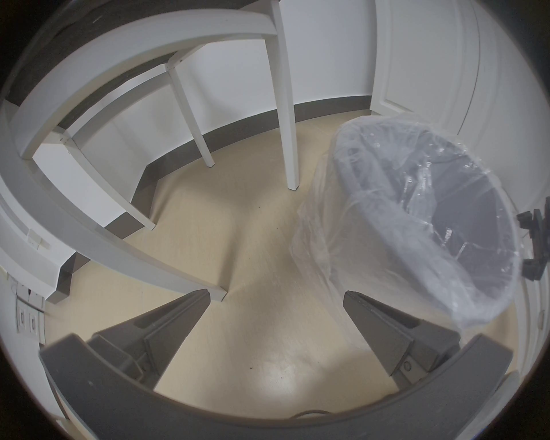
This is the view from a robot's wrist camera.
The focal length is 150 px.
**what depth is pixel [212, 171] at
No need to be exact. Spell it out.**
Fifty-four centimetres.

**Is pixel [346, 305] more in the foreground than pixel [154, 149]?**
Yes.

**distance from pixel [225, 322] to pixel [283, 276]? No need to be exact. Spell it out.**
Sixteen centimetres.

